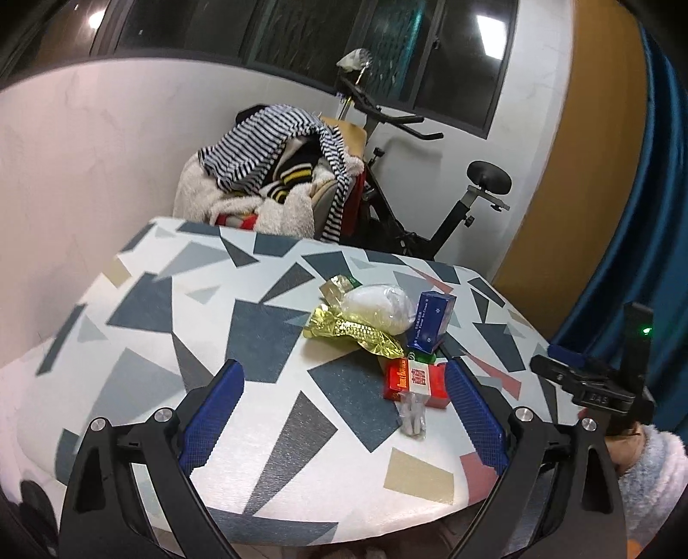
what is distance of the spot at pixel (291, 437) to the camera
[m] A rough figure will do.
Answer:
0.23 meters from the camera.
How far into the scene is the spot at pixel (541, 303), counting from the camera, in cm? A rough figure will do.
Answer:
Looks like 67 centimeters.
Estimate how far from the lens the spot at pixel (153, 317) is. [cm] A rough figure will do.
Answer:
Somewhere near 30 centimeters.
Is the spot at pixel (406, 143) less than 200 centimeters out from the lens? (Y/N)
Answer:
Y.
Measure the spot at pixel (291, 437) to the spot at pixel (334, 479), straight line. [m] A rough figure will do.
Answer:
Somewhere around 0.06 meters.
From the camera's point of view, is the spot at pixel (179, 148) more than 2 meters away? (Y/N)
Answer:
N.
